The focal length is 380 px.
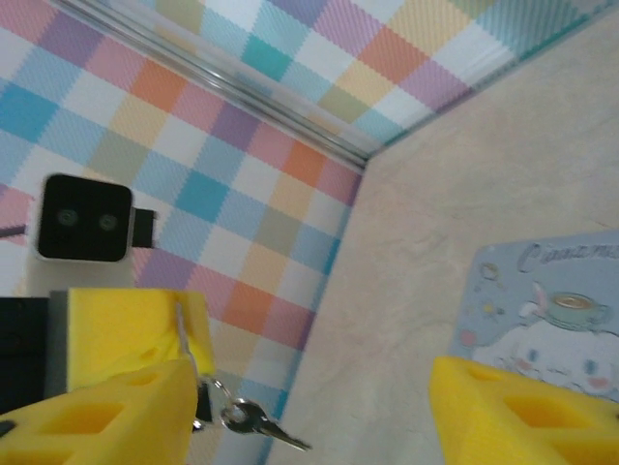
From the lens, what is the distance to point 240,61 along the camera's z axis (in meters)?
0.762

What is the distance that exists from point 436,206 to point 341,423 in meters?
0.331

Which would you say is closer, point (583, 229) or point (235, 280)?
point (583, 229)

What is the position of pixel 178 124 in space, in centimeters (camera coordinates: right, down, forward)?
(-26.3, -22.7, 78.7)

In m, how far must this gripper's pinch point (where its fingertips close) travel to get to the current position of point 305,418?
0.591

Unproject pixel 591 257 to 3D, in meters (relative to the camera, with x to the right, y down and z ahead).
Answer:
(0.177, 0.014, 0.232)

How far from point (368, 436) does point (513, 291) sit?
0.290m

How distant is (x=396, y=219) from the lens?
2.069ft

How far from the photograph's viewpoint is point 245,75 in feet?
2.616

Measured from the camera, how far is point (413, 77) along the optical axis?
0.639 metres

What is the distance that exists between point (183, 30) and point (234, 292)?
525 mm

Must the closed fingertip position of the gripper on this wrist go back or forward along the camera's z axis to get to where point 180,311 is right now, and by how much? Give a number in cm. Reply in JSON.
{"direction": "forward", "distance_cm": 3.1}

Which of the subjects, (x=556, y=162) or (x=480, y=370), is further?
(x=556, y=162)

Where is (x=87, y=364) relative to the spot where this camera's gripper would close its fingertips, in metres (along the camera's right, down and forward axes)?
(-0.068, 0.005, 0.022)

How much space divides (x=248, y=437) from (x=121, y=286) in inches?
26.23

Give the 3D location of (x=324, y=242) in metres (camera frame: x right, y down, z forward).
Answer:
(0.045, 0.020, 0.872)

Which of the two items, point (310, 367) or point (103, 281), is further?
point (310, 367)

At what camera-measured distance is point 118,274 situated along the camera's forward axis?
0.195 m

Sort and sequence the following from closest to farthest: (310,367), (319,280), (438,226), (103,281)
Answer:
(103,281), (438,226), (310,367), (319,280)

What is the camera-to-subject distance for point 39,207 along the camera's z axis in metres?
0.173

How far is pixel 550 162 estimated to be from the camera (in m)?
0.388

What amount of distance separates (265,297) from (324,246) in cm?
18.0

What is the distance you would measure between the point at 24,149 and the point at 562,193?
0.826 metres

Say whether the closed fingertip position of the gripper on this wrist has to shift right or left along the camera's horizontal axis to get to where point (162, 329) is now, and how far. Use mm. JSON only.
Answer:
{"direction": "left", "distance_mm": 46}

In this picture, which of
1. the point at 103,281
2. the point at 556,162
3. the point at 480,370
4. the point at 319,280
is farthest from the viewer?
the point at 319,280

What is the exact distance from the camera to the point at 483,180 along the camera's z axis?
473 mm

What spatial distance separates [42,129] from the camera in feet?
2.280
